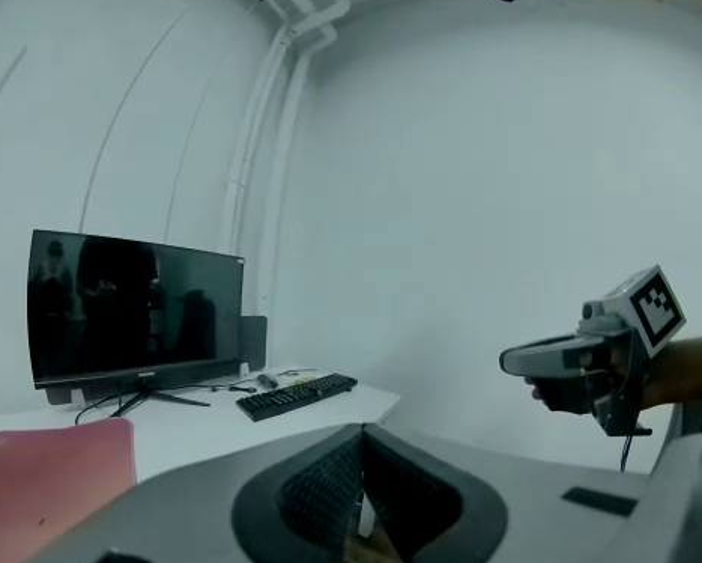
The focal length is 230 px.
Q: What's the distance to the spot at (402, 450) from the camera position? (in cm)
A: approx. 7.4cm
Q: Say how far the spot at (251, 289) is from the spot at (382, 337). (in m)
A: approx. 0.635m
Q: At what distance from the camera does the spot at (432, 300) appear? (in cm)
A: approx. 82.4cm
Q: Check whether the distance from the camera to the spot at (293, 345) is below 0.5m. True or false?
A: false
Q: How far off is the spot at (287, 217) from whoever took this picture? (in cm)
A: approx. 118.1cm
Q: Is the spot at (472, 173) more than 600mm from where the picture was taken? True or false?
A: true
